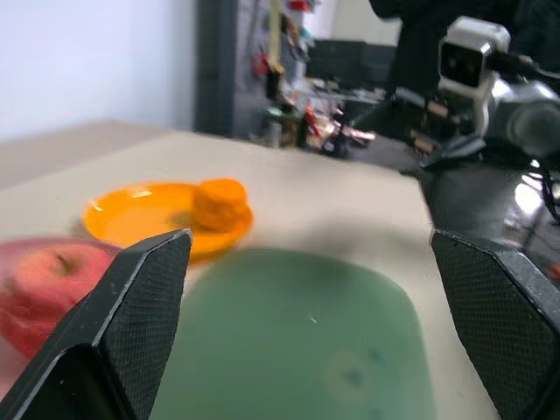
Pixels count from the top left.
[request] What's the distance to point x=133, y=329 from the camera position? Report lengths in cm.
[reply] 6.5 centimeters
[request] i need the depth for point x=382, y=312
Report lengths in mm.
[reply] 314 millimeters
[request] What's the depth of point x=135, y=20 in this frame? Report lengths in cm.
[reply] 85.1 centimeters
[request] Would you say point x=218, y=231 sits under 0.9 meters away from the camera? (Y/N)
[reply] Y
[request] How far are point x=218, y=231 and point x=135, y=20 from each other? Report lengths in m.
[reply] 0.722 meters
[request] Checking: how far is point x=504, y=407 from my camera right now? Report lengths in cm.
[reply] 6.7 centimeters
